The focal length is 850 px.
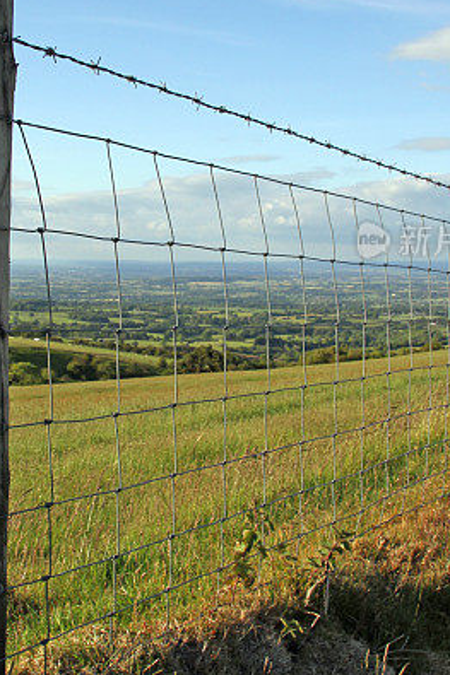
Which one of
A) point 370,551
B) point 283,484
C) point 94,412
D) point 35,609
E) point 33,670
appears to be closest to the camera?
point 33,670

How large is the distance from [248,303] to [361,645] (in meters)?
2.33

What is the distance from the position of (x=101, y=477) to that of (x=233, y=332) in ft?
10.9

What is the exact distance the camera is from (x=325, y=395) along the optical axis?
686 inches

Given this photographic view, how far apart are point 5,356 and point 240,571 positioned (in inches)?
85.1

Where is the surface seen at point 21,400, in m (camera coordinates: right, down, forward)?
(-4.39, 1.35, 18.27)

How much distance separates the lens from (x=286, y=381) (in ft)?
75.4

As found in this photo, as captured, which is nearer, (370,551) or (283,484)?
(370,551)

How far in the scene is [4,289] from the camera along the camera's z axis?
11.4ft

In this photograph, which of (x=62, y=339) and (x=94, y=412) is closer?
(x=62, y=339)

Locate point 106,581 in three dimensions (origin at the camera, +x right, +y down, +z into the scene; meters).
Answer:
(-0.70, 1.41, 5.10)

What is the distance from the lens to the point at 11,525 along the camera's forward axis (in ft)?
20.9

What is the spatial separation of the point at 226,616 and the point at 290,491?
2831 mm

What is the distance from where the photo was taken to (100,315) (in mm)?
4755

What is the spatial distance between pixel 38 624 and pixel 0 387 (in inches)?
63.8

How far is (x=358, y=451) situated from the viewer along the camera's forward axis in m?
9.03

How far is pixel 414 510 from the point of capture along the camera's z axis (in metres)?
6.60

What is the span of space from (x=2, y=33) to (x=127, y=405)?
13.3m

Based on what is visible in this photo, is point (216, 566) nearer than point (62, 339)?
No

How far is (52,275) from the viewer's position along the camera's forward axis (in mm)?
4427

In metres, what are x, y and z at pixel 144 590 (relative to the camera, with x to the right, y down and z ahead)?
(-0.45, 1.37, 4.80)

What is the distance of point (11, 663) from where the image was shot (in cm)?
396

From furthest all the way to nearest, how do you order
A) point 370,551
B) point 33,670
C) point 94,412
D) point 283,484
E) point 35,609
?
1. point 94,412
2. point 283,484
3. point 370,551
4. point 35,609
5. point 33,670
